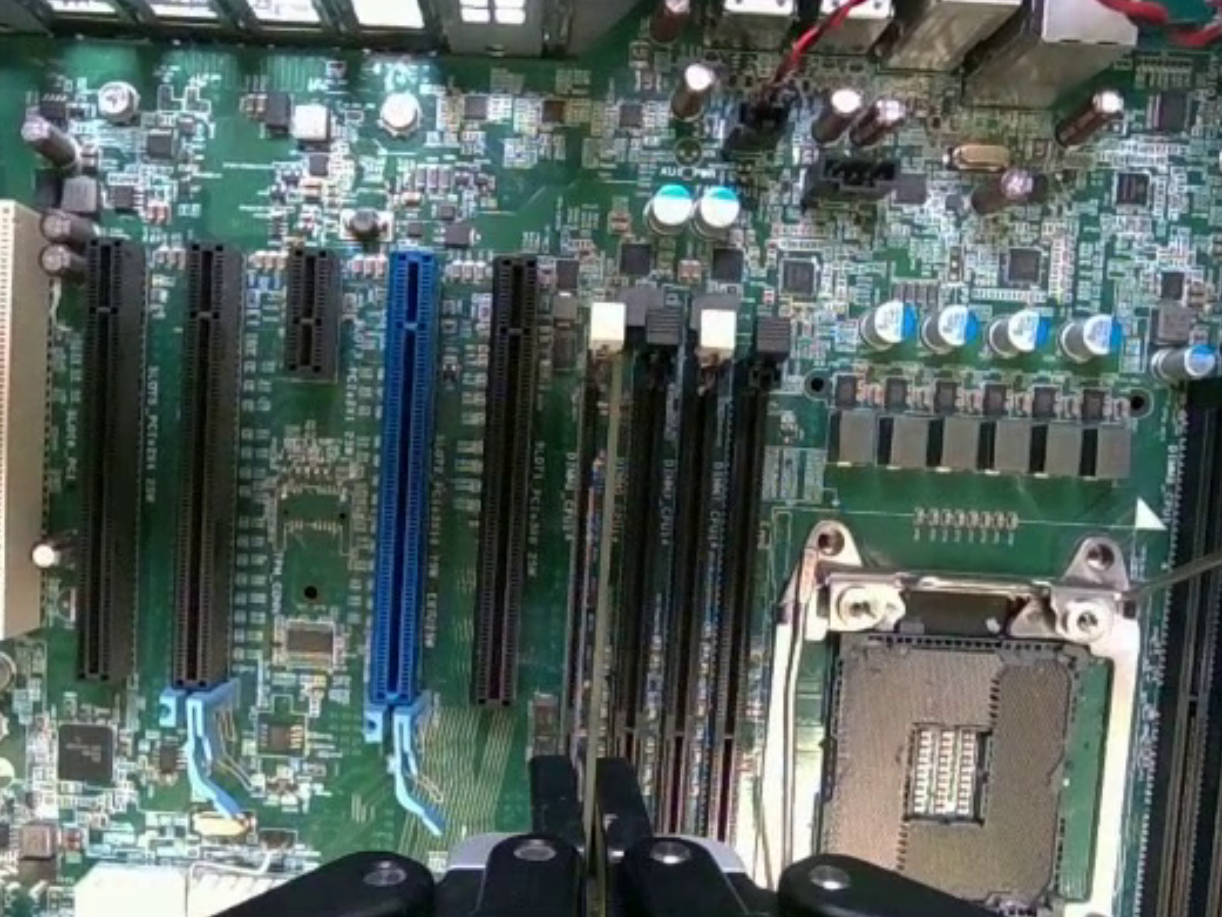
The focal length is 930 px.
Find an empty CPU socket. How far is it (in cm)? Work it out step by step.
Position in the image: (946, 758)
Endpoints: (833, 756), (1055, 775)
Size in the image = √((1055 − 833)² + (775 − 756)²) = 223 px
Actual size ≈ 4.7 cm
Distance from the camera = focal length × actual size ÷ size in the image = 930 × 4.7 ÷ 223 = 19.6 cm
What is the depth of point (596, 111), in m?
0.188
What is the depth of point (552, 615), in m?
0.194
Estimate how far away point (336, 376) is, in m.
0.191
